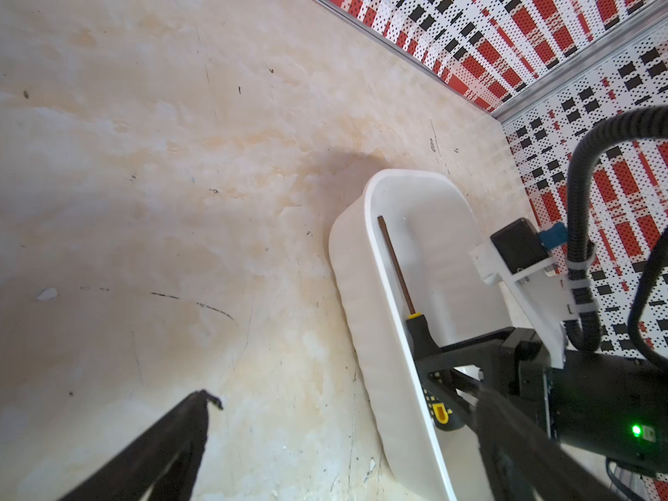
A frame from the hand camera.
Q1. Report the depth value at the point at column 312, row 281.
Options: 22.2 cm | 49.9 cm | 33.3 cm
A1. 22.2 cm

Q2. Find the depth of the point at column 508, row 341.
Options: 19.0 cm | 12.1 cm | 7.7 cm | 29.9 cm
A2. 19.0 cm

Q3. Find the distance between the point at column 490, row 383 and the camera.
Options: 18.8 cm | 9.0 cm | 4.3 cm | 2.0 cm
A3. 18.8 cm

